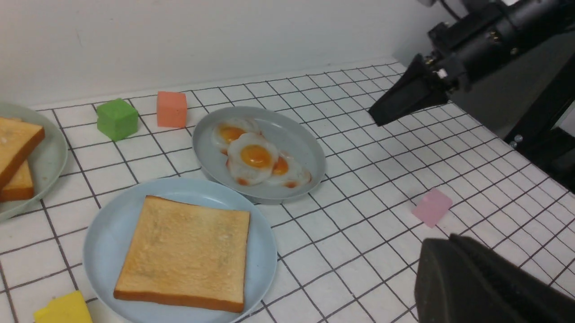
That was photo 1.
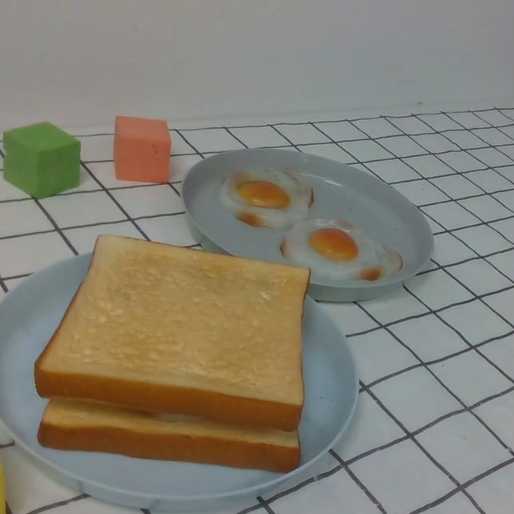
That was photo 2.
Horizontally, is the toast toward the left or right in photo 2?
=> Left.
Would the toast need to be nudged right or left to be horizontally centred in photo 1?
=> Right.
